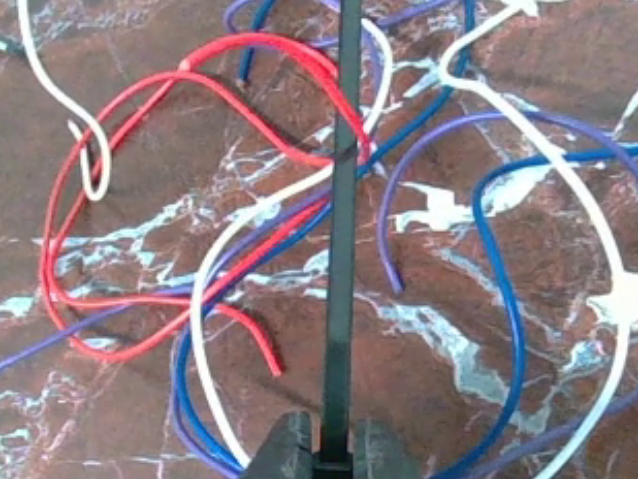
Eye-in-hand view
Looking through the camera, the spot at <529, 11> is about 19.9 centimeters away.
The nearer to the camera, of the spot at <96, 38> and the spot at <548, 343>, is the spot at <548, 343>.
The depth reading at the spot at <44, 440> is 21.3 centimeters.
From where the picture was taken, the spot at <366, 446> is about 12.3 centimeters away.
